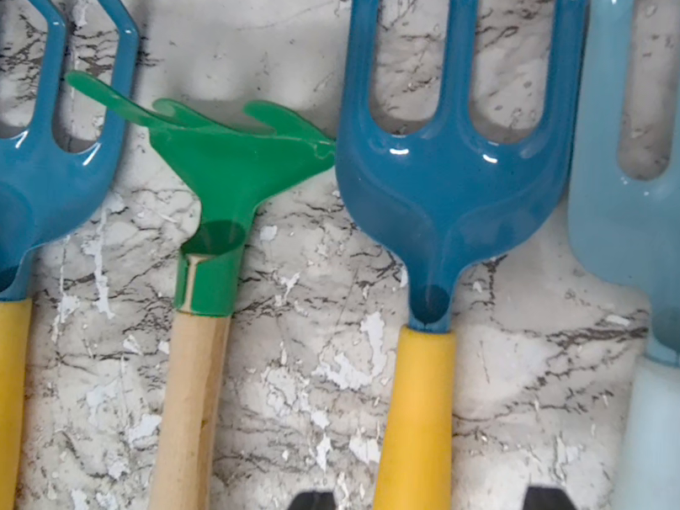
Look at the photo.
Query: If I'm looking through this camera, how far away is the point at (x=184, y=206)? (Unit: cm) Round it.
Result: Roughly 20 centimetres.
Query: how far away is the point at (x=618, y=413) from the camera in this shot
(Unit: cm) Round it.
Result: Roughly 16 centimetres.
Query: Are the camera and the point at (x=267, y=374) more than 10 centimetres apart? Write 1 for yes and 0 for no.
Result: 1
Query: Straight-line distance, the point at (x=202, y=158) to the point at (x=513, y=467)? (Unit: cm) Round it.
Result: Roughly 13 centimetres.
